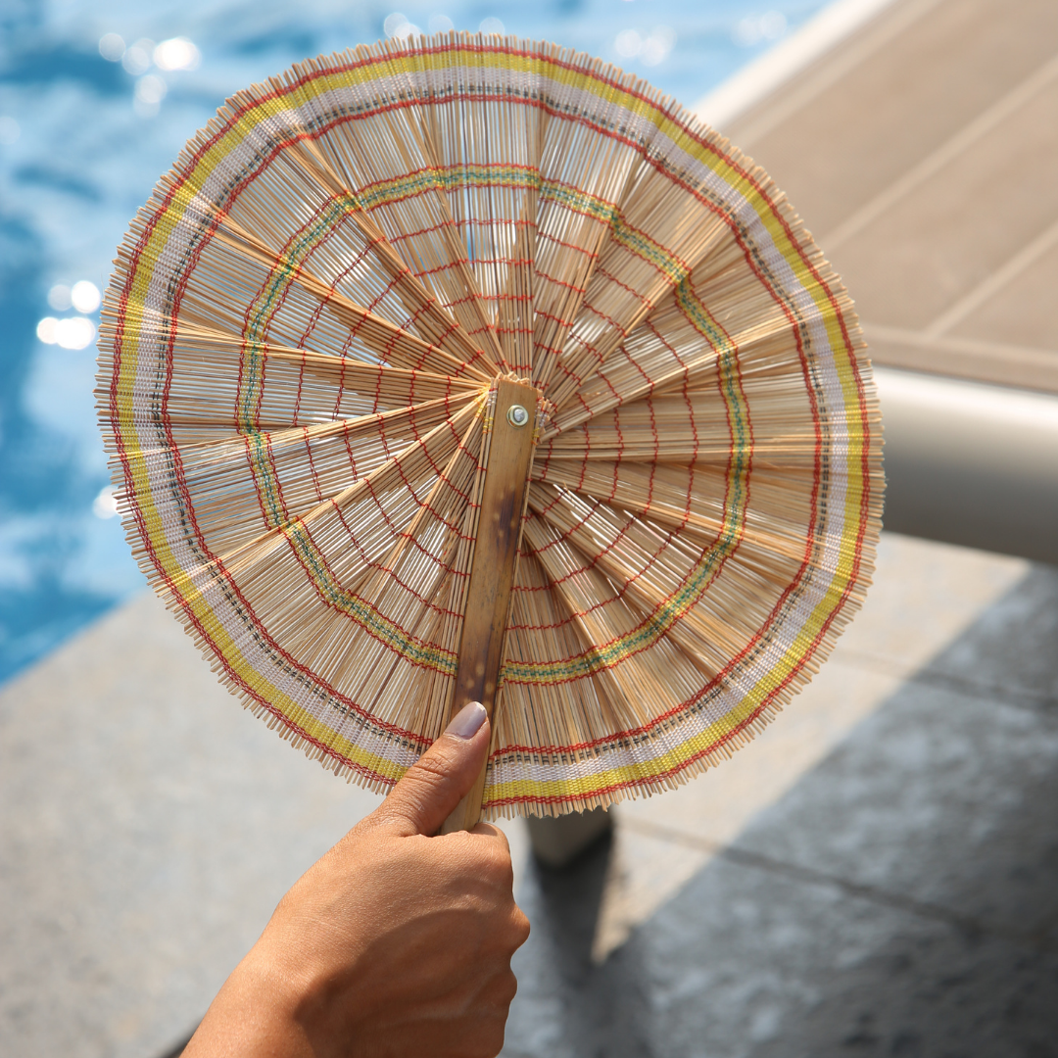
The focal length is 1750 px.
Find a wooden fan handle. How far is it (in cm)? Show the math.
Pixel: (492, 569)
Endpoints: (460, 830), (517, 382)
Size in pixels = √((517 - 460)² + (830 - 382)²) = 452 px
Physical size ≈ 16.2 cm
Distance from the camera = focal length · physical size / size in pixels = 1750 · 16.2 / 452 = 62.7 cm
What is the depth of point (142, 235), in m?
0.628
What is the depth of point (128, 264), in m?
0.629
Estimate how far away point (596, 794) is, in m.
0.657
